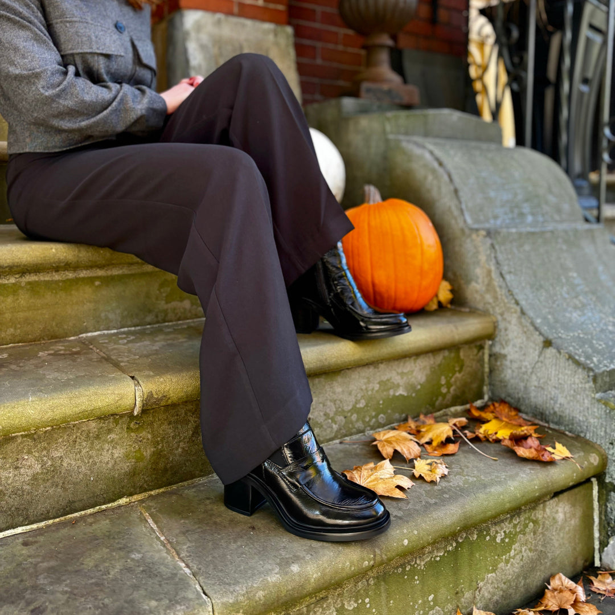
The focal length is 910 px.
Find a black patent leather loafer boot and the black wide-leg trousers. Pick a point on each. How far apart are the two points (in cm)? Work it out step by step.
Black patent leather loafer boot: at (309, 495), depth: about 140.7 cm
Black wide-leg trousers: at (209, 238), depth: about 142.6 cm
Difference in the image plane: about 42.7 cm
Depth difference = 142.6 - 140.7 = 1.9 cm
Distance = sqrt(difference in the image plane^2 + depth difference^2) = sqrt(42.7^2 + 1.9^2) = 42.7 cm
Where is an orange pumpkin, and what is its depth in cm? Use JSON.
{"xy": [393, 254], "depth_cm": 195.0}
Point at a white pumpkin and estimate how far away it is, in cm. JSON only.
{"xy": [329, 163], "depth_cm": 221.0}
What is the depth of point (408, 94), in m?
2.655
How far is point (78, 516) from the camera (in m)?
1.477
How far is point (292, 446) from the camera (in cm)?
141.3
